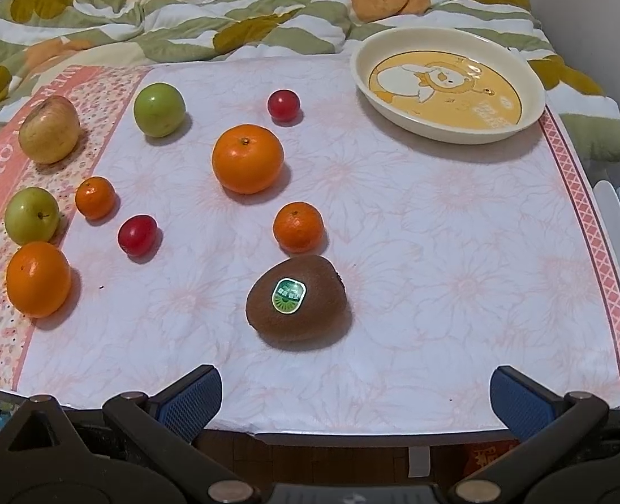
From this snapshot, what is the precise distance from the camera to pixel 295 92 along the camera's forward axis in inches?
16.60

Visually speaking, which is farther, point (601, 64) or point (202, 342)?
point (601, 64)

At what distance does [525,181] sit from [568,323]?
0.139 m

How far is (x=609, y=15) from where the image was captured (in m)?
0.716

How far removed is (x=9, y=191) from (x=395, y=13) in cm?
88.6

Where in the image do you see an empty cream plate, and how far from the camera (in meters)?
(449,86), 0.412 meters

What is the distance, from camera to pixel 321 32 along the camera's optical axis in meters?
0.780

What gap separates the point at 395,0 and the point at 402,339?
91.8 centimetres

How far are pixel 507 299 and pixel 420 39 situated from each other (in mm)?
327

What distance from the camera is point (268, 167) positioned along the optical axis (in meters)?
0.324

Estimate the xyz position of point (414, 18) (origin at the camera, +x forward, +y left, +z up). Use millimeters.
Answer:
(871, -234, 558)

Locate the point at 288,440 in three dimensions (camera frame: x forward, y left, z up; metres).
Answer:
(0.242, 0.015, -0.115)

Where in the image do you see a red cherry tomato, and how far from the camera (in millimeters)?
[283,106], 381 millimeters

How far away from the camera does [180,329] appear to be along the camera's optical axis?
283mm

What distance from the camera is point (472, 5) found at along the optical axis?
893 mm

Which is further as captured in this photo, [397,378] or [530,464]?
[397,378]

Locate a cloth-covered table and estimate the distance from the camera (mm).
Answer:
(460, 272), 295 mm

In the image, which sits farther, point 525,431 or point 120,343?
point 120,343

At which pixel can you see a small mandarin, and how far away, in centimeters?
(297, 227), 29.5 centimeters

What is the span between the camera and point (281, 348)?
0.895ft

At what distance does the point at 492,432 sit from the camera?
22.7cm

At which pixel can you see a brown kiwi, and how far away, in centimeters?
(297, 298), 24.9 centimeters
